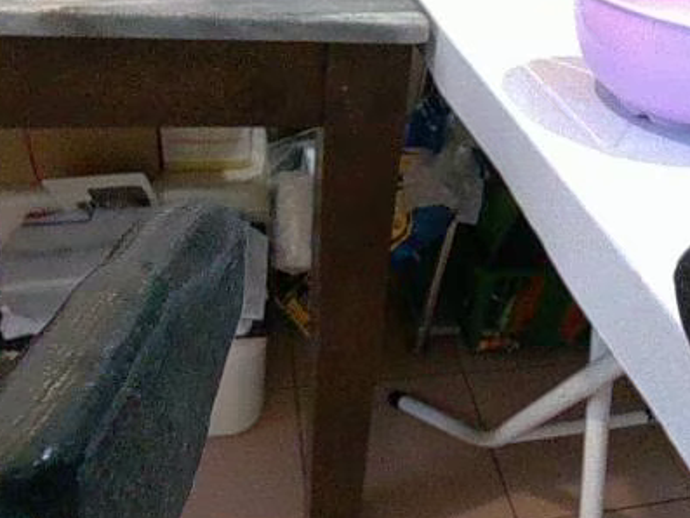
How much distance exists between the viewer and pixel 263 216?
109.1 cm

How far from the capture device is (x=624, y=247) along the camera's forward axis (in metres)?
0.268

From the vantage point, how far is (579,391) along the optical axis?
707 millimetres

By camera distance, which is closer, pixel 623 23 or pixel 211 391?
pixel 211 391

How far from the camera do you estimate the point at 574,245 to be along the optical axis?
11.94 inches

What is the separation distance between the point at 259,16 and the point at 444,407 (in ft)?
2.697

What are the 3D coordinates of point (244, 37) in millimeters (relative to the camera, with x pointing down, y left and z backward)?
(-145, 65, -463)

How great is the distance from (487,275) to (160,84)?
69.4cm

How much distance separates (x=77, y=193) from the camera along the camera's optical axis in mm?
1025

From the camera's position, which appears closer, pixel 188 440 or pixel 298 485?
pixel 188 440

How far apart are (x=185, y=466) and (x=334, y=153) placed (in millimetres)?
477

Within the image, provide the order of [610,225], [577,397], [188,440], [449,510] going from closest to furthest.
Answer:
[188,440] → [610,225] → [577,397] → [449,510]

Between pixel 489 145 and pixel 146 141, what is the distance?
76.8cm

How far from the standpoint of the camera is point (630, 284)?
10.29 inches

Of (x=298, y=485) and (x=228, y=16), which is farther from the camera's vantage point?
(x=298, y=485)

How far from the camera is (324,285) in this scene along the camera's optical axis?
641 mm

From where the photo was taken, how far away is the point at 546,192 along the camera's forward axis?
0.328 m

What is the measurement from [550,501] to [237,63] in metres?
0.804

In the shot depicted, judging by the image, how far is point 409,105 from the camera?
528 mm

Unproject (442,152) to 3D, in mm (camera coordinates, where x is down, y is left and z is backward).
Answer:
(-146, -133, -950)

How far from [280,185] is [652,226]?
838mm

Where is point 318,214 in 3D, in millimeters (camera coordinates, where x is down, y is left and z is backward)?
(-38, 21, -605)

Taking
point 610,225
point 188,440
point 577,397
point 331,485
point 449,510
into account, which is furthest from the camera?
point 449,510
